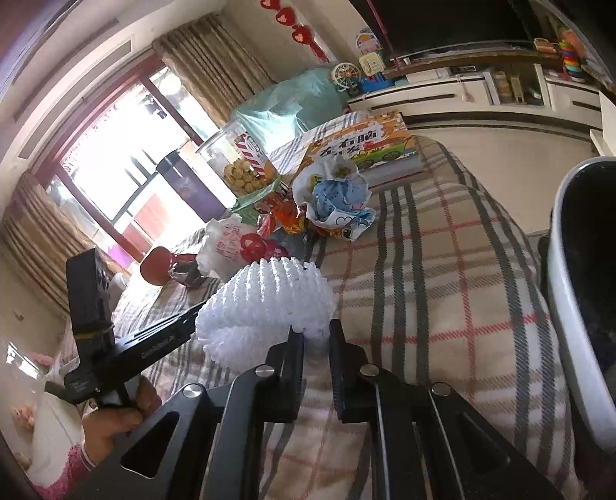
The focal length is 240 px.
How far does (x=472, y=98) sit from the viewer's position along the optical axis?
901mm

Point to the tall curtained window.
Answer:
[115,184]

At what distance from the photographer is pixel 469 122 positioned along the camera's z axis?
1.041 metres

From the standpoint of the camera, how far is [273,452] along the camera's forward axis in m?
0.109

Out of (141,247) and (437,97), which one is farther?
(141,247)

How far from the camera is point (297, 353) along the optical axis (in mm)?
92

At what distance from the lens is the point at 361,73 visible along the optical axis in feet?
4.682

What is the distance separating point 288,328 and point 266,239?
0.100m

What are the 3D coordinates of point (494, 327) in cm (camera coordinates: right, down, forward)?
(8.6, 3.0, 8.5)

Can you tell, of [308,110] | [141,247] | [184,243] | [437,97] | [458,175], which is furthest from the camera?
[141,247]

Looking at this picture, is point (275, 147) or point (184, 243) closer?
point (184, 243)

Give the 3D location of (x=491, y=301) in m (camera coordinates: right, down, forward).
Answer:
(0.089, 0.019, 0.092)

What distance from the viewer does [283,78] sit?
6.780 ft

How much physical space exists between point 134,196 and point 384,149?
3.685 meters

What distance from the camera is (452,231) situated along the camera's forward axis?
135mm

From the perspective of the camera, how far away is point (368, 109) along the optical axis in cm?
153.7

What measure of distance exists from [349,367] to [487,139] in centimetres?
145.2

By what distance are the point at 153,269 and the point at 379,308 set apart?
1.643 ft
